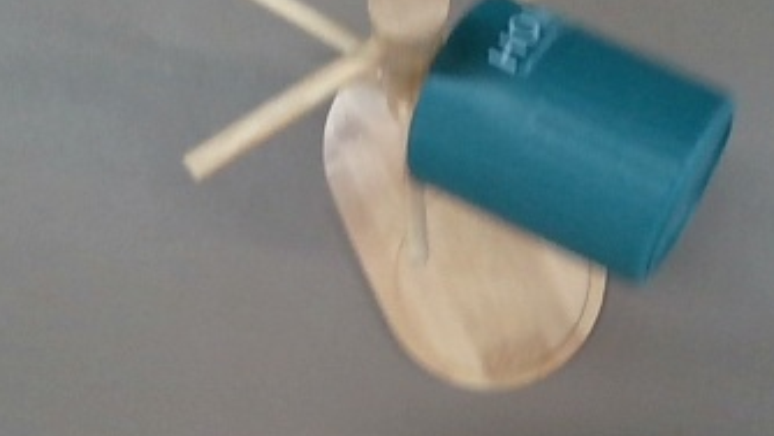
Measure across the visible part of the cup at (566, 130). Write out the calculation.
Physical size ~ 7.2 cm
Endpoints: (521, 229), (609, 40)
Size in pixels = sqrt((609 - 521)**2 + (229 - 40)**2) = 208 px
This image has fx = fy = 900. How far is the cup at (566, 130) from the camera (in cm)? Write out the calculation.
Distance from the camera = focal length * physical size / size in pixels = 900 * 7.2 / 208 = 31.2 cm
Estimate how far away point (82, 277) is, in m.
0.561
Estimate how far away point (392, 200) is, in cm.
54.9
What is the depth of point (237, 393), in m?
0.569
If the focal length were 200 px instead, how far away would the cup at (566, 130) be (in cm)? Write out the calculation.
Distance from the camera = focal length * physical size / size in pixels = 200 * 7.2 / 208 = 6.9 cm
